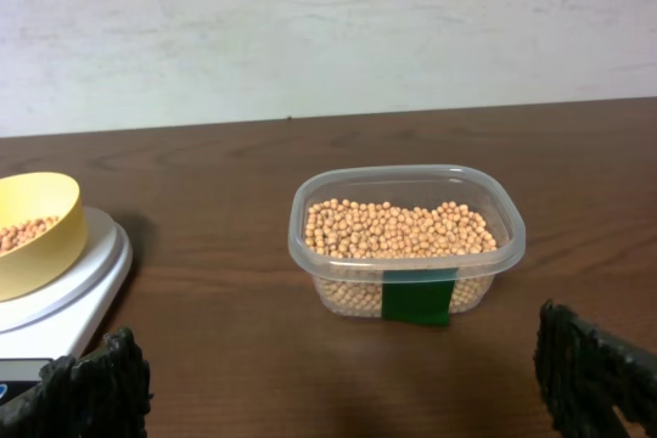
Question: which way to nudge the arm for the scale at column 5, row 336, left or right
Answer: left

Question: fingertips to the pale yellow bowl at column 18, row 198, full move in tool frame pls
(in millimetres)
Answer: left: 267 mm, down: 54 mm, forward: 239 mm

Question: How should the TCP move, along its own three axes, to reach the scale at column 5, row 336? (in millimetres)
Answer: left: 229 mm, down: 121 mm, forward: 144 mm

